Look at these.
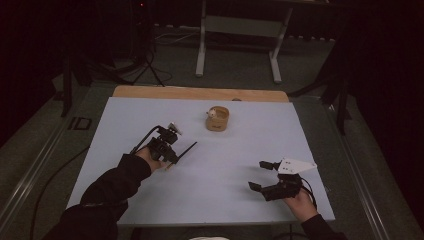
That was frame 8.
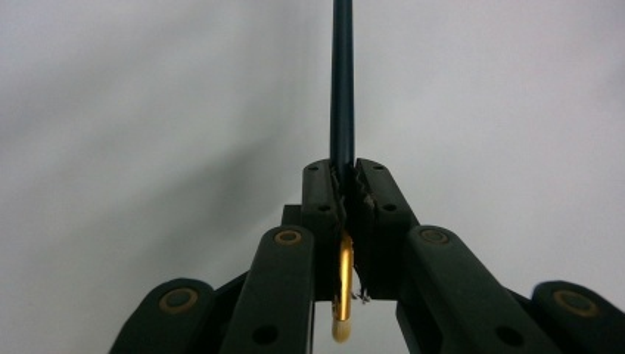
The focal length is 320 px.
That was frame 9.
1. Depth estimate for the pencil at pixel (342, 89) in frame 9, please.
9 cm.
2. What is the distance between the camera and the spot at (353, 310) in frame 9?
16 cm.
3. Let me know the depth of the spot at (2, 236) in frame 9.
13 cm.
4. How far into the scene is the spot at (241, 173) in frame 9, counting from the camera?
15 cm.
